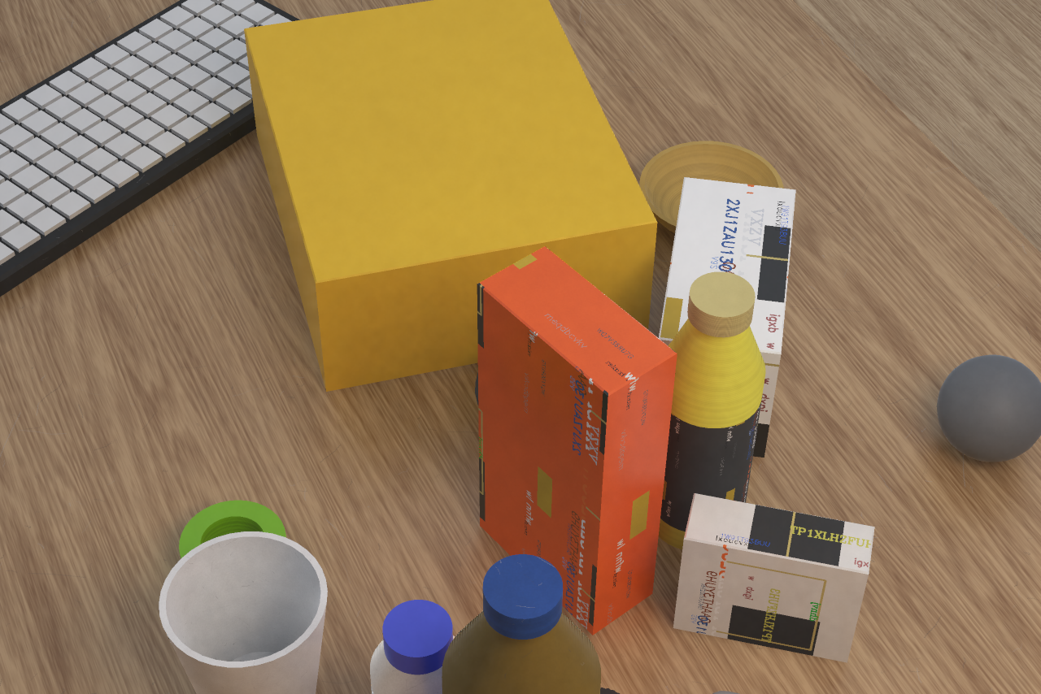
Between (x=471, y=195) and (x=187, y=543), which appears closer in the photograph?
(x=187, y=543)

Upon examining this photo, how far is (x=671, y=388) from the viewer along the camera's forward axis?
78.7cm

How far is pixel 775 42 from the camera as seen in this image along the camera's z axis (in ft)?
4.005

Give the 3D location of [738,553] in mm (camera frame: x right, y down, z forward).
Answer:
(101, 96, 829)

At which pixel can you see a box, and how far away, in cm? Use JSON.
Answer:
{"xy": [773, 577], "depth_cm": 83.6}

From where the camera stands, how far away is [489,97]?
3.412 feet

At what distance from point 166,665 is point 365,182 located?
0.285 m

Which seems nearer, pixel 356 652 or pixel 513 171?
pixel 356 652

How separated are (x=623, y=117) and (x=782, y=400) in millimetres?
260

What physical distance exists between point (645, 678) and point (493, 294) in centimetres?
20.7

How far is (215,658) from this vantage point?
33.53 inches

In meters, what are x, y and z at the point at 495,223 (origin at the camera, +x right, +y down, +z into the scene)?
(-0.013, -0.067, 0.964)

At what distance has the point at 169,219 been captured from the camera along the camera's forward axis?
42.89 inches

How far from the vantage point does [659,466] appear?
82.3 centimetres

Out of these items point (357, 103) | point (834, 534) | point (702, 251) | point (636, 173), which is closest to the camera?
point (834, 534)

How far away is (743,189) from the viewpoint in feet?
3.247

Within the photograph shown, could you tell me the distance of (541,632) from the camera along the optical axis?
2.193 feet

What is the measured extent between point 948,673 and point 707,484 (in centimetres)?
14.7
